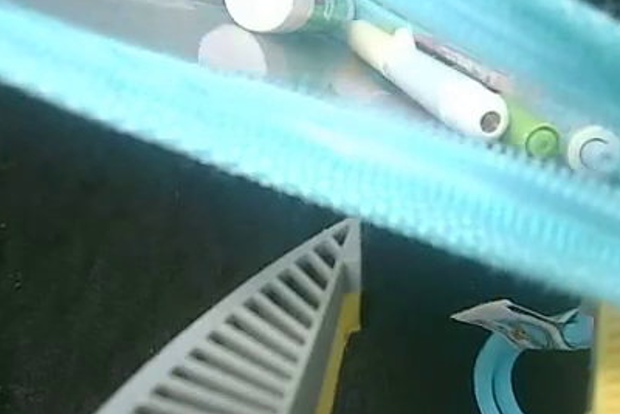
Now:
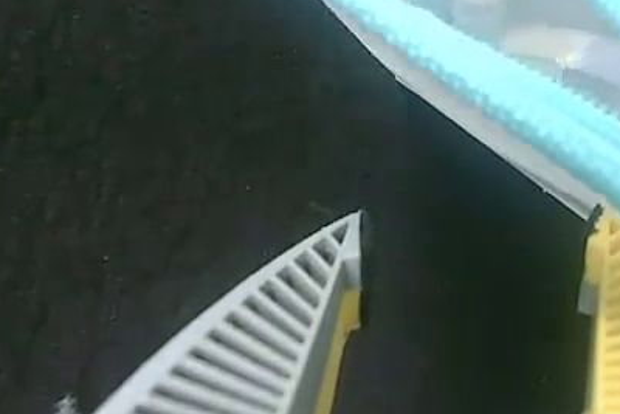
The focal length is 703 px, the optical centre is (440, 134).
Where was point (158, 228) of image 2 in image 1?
[57, 190]
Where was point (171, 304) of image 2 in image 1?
[80, 264]
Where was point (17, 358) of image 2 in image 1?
out of view
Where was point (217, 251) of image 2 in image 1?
[123, 205]
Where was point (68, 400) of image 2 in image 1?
out of view
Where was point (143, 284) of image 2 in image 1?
[48, 247]
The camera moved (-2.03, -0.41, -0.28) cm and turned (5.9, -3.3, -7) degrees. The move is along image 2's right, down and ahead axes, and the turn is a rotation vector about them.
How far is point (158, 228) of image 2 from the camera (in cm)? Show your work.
Same point in image 1: (57, 190)
Lens distortion: small
With the camera's turn undone = (57, 190) rotated by (-5.9, 3.3, 7) degrees = (96, 217)
Shift in x = 96 - 158 = -62 px
Pixels from centre = 96 - 440 = -344 px
Depth = (focal length * move right - pixels from centre * move ahead) / shift = (703 * (-2.03) - (-344) * (-0.28)) / (-62) = (-1427.09 - 96.32) / (-62) = -1523.41 / (-62) = 24.6 cm
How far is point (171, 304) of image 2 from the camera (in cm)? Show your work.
Same point in image 1: (80, 264)
Lens distortion: small
With the camera's turn undone = (80, 264) rotated by (-5.9, 3.3, 7) degrees = (105, 293)
Shift in x = 105 - 171 = -66 px
Pixels from centre = 105 - 440 = -335 px
Depth = (focal length * move right - pixels from centre * move ahead) / shift = (703 * (-2.03) - (-335) * (-0.28)) / (-66) = (-1427.09 - 93.8) / (-66) = -1520.89 / (-66) = 23.0 cm
